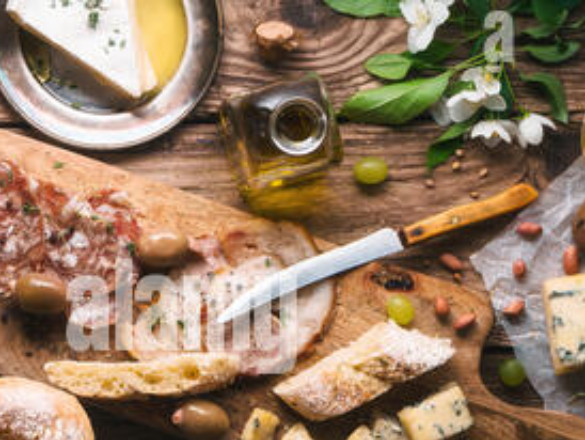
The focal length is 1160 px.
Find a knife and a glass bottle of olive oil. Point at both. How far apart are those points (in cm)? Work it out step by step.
Knife: pixel (376, 248), depth ~ 73.9 cm
Glass bottle of olive oil: pixel (282, 144), depth ~ 72.7 cm
Offset in the image plane ~ 8.9 cm
Depth offset = 73.9 - 72.7 = 1.2 cm
Distance = sqrt(offset in the image plane**2 + depth offset**2) = sqrt(8.9**2 + 1.2**2) = 9.0 cm
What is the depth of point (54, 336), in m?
0.74
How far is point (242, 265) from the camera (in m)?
0.74
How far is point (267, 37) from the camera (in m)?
0.74
